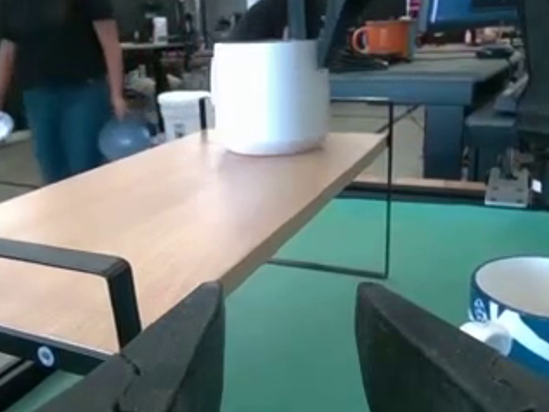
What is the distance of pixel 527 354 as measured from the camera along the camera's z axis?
288mm

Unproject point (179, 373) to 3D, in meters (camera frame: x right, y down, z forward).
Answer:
(-0.012, 0.020, 0.068)

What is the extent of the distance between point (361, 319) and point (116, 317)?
99 millimetres

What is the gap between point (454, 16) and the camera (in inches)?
39.22

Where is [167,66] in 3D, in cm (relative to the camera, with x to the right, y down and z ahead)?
(-86.5, -111.6, 445.1)

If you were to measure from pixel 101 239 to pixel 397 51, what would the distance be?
3.956 ft

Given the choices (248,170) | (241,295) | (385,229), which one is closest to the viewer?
(248,170)

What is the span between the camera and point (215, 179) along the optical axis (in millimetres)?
399

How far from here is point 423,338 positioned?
0.081 meters

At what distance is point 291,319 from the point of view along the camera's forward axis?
1.647 feet

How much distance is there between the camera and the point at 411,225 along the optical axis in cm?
69.3

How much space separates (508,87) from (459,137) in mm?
153

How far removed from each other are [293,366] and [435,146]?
0.823 m

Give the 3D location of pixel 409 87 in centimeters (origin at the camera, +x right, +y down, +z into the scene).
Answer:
(26.4, -23.4, 112.3)

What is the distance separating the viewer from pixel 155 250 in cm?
27.8

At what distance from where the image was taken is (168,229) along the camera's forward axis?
306 mm

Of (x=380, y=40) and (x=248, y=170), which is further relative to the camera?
(x=380, y=40)

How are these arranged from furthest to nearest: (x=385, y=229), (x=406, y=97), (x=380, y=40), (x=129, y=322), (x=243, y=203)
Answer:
(x=380, y=40) → (x=406, y=97) → (x=385, y=229) → (x=243, y=203) → (x=129, y=322)

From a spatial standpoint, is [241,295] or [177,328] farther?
[241,295]

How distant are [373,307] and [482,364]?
0.97 inches

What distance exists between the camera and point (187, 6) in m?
4.431

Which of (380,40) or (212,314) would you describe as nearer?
(212,314)

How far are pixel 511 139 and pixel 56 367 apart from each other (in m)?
0.891
